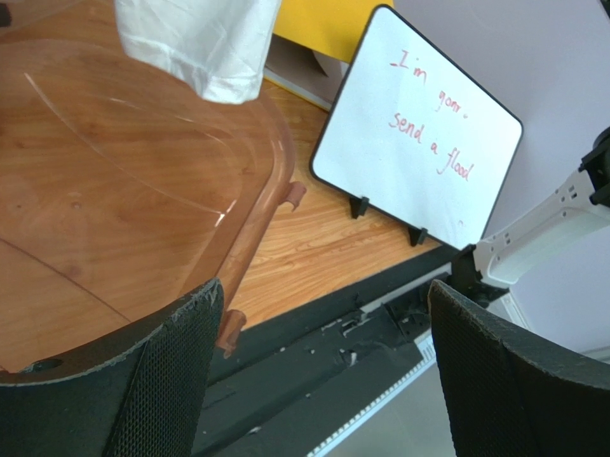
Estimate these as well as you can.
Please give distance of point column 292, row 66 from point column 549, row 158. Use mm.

539 mm.

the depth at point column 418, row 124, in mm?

705 mm.

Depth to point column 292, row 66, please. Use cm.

76.4 cm.

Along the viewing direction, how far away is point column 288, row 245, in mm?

583 mm.

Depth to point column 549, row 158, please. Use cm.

79.9 cm.

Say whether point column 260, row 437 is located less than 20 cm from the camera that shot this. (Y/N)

N.

